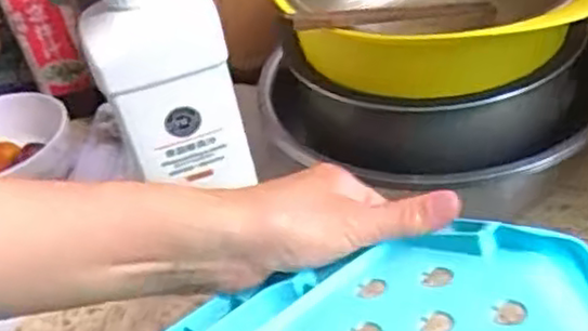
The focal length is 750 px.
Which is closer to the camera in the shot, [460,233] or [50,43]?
[460,233]

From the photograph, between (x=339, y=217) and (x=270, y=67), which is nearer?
(x=339, y=217)

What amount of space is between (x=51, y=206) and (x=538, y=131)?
13.79 inches

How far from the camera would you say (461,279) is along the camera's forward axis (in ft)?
1.210

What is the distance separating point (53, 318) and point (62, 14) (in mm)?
301

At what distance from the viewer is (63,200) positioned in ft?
1.166

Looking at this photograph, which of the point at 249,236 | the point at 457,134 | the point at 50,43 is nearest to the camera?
the point at 249,236

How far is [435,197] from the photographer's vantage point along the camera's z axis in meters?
0.396

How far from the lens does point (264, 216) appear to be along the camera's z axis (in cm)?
37.6

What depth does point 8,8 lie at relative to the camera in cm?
71.9

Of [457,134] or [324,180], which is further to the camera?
[457,134]

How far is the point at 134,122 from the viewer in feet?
1.547

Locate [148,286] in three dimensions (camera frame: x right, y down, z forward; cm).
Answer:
(-7.0, 5.9, 37.6)

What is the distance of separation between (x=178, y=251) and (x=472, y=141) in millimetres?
279

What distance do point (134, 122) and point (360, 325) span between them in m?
0.200

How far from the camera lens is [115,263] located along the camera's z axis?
36.0cm

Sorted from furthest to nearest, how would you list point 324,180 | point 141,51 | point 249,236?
point 141,51
point 324,180
point 249,236

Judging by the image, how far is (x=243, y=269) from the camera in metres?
0.376

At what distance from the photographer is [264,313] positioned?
0.381 m

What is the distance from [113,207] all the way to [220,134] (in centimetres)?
14.8

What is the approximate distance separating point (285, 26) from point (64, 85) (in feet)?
0.799

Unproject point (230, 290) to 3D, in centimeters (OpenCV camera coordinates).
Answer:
(-3.2, 6.4, 38.9)

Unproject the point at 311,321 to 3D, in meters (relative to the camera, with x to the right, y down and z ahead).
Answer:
(0.009, 0.077, 0.368)
